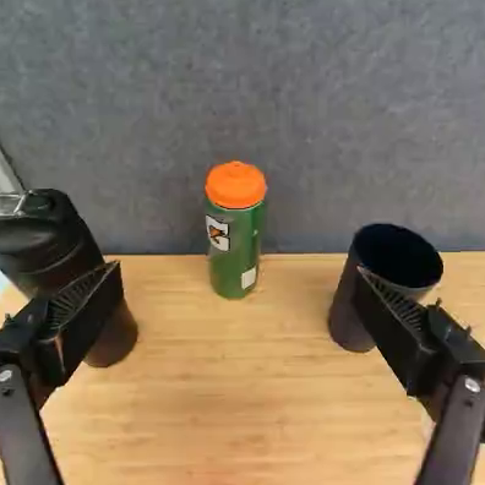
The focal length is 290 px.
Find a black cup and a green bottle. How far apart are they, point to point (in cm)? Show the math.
Black cup: pixel (394, 254), depth ~ 35.4 cm
Green bottle: pixel (234, 184), depth ~ 32.4 cm
Difference across the image ~ 21.1 cm
Depth difference = 35.4 - 32.4 = 3.0 cm
Total distance = sqrt(difference across the image**2 + depth difference**2) = sqrt(21.1**2 + 3.0**2) = 21.3 cm
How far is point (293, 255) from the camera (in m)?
0.517
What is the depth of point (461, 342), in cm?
11.4
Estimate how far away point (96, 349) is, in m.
0.342
